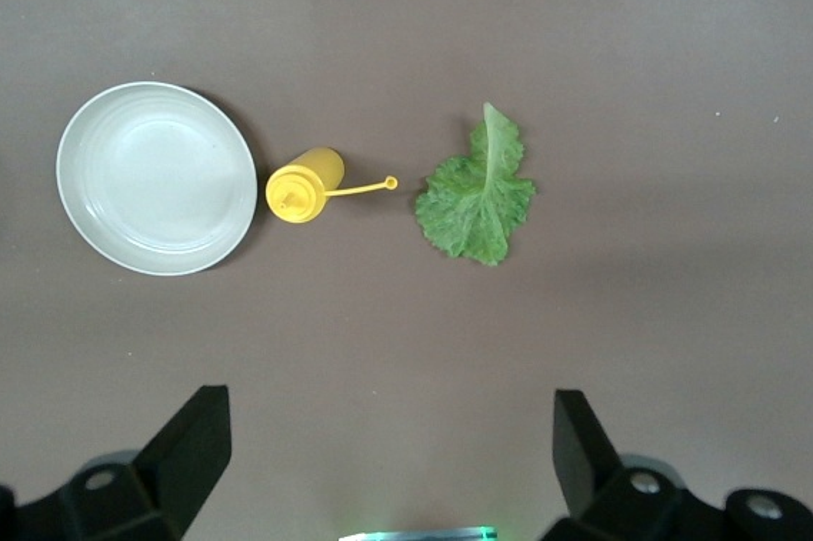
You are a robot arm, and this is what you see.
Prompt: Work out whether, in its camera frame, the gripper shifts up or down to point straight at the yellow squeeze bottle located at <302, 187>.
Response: up

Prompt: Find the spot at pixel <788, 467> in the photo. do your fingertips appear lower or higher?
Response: higher

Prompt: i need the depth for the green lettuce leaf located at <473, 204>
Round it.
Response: 57 cm

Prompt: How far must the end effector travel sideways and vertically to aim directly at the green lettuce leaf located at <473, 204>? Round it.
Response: right: 6 cm / up: 1 cm

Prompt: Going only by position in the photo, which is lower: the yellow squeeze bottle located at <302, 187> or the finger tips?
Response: the finger tips

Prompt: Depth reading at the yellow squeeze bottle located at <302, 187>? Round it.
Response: 43 cm

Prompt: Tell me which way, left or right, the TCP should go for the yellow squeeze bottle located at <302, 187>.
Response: left

